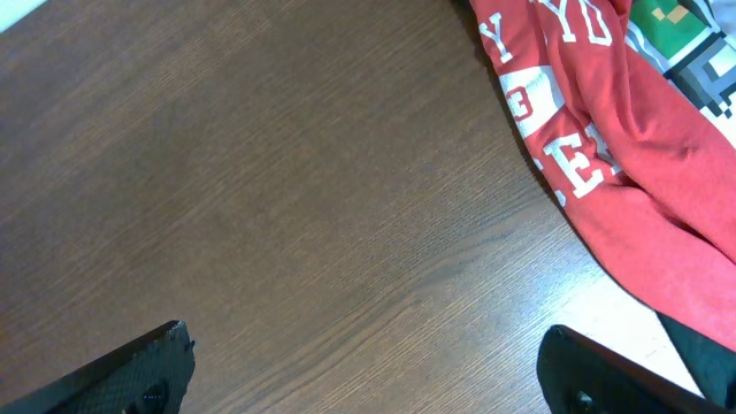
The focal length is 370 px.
Input: How far ahead, along the approach direction, is the red garment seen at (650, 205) from the gripper fingers? Reply in plain English.
Output: The forward offset of the red garment from the gripper's fingertips along the tool axis is 201 mm.
Input: Which way should the end effector shift to line up with the red garment, left or right? Reply in plain English.
Output: With the gripper as reference, the red garment sits to the right.
